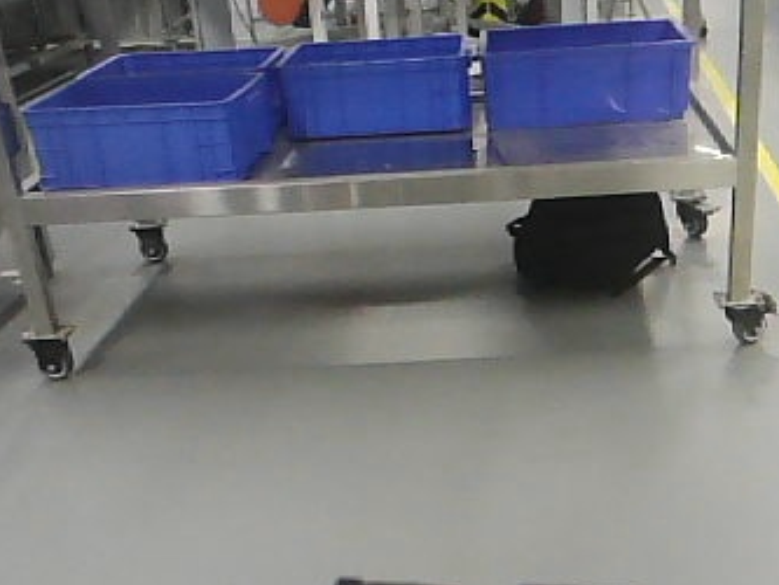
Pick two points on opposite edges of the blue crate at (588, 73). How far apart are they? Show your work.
Physical span ≈ 42.3 cm
Opposite edges: (484, 79), (690, 68)
Span in the image = √((690 - 484)² + (79 - 68)²) = 206 px
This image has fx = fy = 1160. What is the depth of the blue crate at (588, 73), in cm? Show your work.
Depth = focal length × physical span / span in the image = 1160 × 42.3 / 206 = 238.2 cm
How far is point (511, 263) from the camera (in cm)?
280.2
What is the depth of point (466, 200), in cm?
219.6
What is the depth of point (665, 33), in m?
2.512
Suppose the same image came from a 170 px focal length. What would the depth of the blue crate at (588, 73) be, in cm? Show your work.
Depth = focal length × physical span / span in the image = 170 × 42.3 / 206 = 34.9 cm
